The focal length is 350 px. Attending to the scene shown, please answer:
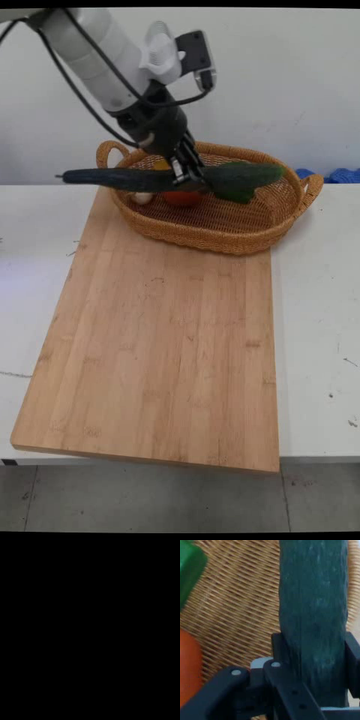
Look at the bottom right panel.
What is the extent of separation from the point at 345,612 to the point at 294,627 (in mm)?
26

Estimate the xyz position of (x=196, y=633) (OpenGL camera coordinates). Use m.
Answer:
(-0.079, -0.004, -0.381)

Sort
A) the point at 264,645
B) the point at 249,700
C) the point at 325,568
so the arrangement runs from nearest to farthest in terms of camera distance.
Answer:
the point at 249,700 < the point at 325,568 < the point at 264,645

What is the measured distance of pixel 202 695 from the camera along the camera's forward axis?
5.01 inches

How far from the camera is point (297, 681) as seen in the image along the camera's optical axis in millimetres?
129

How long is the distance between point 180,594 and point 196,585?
41 millimetres

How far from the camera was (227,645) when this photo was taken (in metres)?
0.373

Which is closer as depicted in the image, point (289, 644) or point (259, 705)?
point (259, 705)

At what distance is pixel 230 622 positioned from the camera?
37.5 cm

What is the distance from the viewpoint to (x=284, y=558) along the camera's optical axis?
176 mm

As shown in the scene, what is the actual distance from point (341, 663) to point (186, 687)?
0.171 m

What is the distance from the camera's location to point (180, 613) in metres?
0.386

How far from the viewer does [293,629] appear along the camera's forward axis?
0.556 ft

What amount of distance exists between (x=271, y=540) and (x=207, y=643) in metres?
0.131

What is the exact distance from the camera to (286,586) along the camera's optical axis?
0.174 metres

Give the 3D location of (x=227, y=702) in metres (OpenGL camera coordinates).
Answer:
(-0.016, -0.027, -0.131)

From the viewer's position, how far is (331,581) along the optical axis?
0.166 m

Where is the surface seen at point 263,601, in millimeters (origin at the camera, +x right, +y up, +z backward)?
(-7, 30, -373)

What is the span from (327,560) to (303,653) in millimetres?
45

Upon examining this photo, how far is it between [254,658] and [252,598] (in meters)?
0.064

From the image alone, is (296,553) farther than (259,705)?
Yes

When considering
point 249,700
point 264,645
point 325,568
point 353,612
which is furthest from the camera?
point 264,645

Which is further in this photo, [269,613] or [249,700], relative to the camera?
[269,613]
